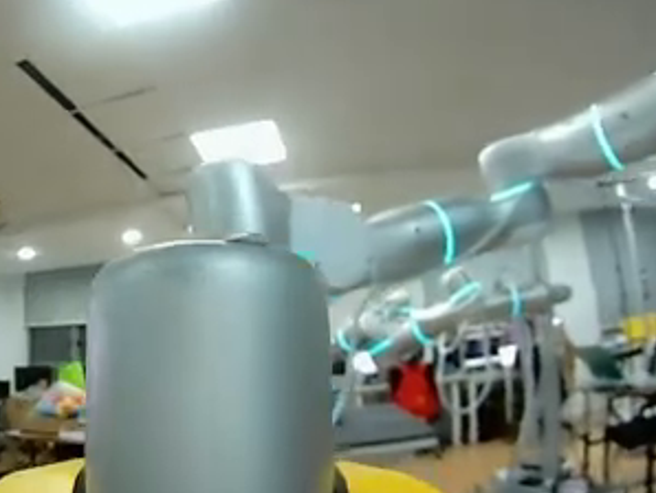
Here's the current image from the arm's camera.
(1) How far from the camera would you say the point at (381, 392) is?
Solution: 441.6 cm
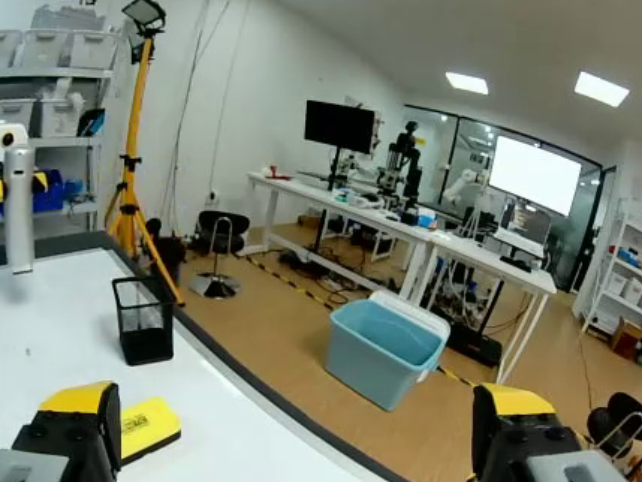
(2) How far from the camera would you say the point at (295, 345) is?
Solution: 174.2 cm
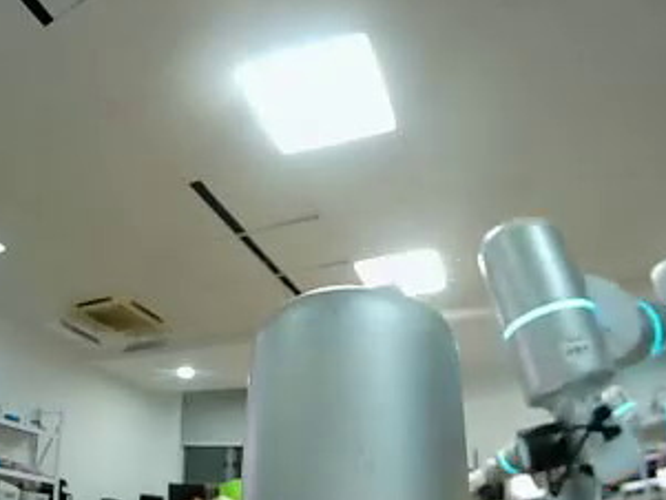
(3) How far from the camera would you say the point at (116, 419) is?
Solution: 499.9 cm
